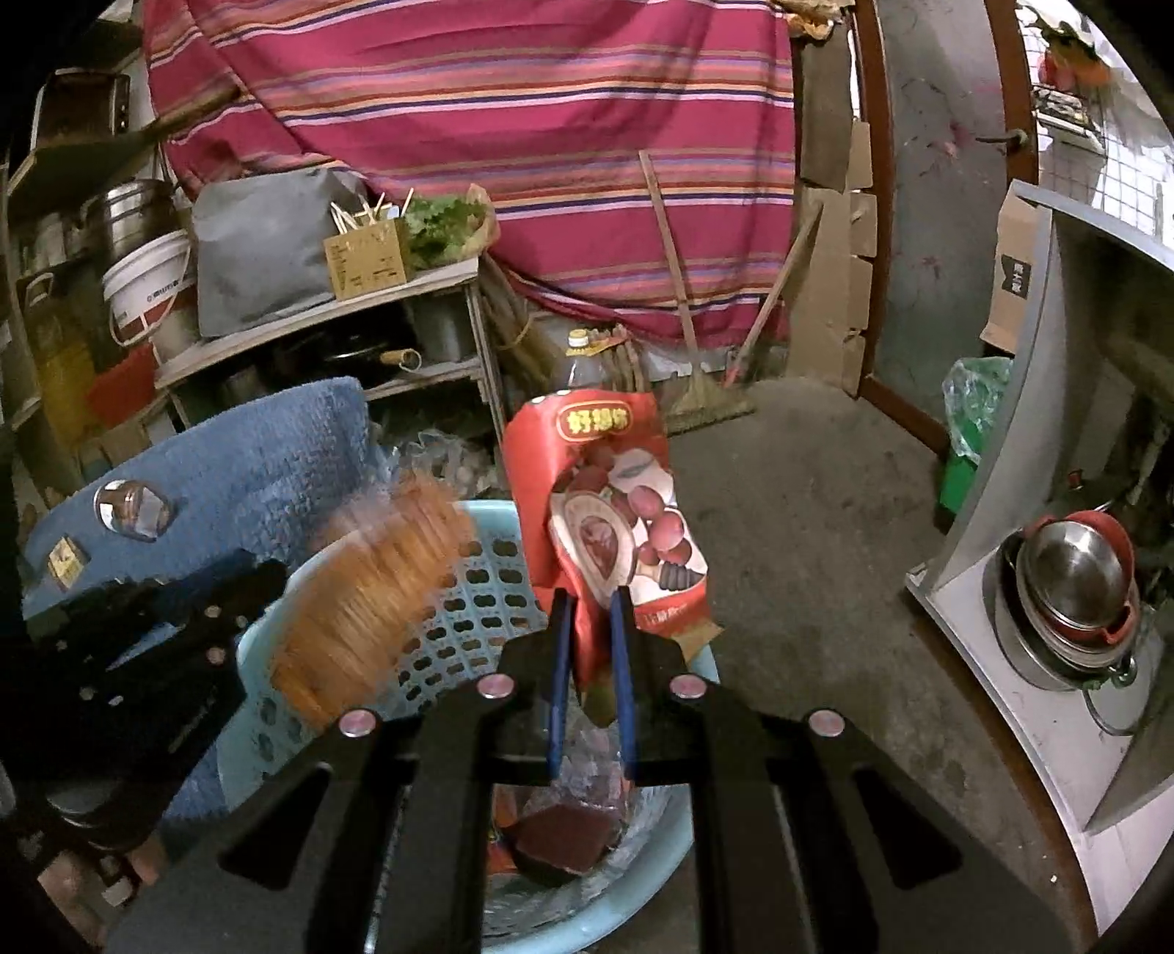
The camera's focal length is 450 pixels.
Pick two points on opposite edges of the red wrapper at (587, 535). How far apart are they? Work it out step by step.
Actual size ≈ 5.3 cm
Endpoints: (526, 555), (677, 507)
Apparent size = sqrt((677 - 526)^2 + (555 - 507)^2) = 158 px
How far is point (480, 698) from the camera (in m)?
0.073
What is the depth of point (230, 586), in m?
0.132
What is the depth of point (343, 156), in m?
0.793
